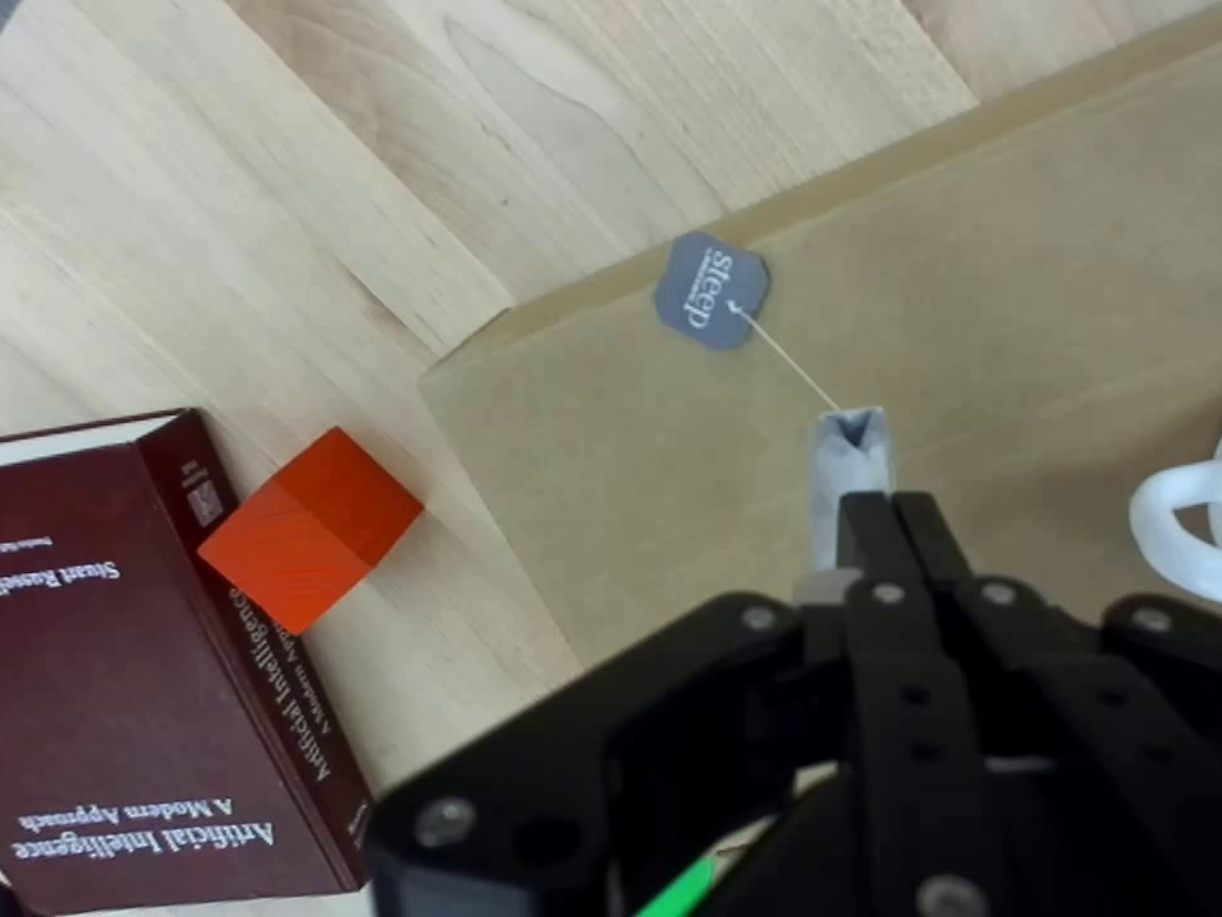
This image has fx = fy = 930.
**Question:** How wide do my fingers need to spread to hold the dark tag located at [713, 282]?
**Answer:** About 2.7 cm, judging by the image.

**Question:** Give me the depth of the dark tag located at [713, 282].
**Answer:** I'd estimate 25.4 cm.

